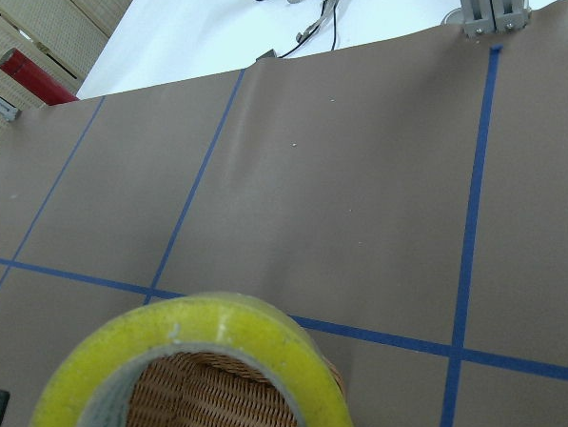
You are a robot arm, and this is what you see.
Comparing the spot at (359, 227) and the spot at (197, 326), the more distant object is the spot at (359, 227).
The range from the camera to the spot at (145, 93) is 89.1 cm.
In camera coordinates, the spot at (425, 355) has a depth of 38.4 cm.
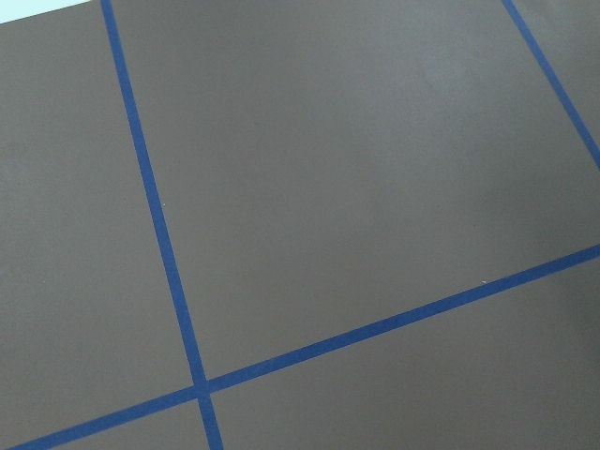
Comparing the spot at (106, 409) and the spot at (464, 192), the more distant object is the spot at (464, 192).
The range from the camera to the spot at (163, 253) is 37.6 cm.
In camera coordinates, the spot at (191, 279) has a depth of 37.0 cm.
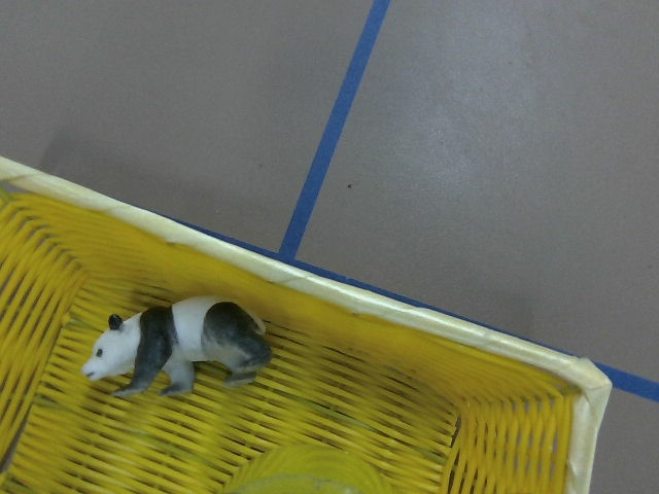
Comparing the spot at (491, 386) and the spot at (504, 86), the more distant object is the spot at (504, 86).
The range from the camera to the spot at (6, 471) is 23.8 cm.
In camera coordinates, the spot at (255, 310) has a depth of 24.2 cm.
